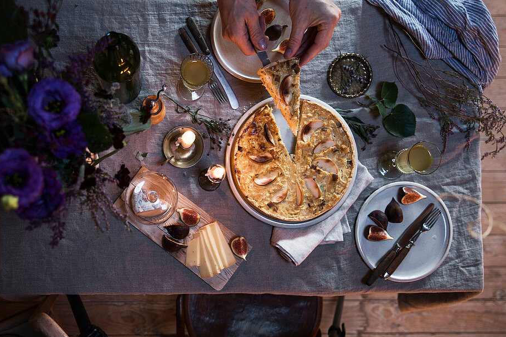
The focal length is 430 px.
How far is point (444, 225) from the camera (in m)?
0.918
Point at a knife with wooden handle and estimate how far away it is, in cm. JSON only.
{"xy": [398, 247], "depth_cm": 90.3}
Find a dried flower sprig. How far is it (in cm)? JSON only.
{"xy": [455, 102], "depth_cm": 93.7}
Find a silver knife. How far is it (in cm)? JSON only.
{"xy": [214, 61], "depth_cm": 90.6}
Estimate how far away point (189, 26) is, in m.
0.906
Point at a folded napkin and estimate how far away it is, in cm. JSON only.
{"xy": [321, 229], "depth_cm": 87.8}
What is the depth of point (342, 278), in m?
0.906
